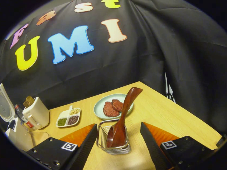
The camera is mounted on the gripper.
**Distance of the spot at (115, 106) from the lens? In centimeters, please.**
I'd estimate 37.5 centimeters.

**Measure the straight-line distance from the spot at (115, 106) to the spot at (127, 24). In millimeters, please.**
Approximately 739 millimeters.

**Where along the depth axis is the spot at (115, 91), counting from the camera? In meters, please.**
0.572 meters.

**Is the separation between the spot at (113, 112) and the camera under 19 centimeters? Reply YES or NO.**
NO

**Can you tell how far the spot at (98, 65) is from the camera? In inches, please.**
24.7 inches or so.

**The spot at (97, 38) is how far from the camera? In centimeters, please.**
Maybe 56.6 centimeters.

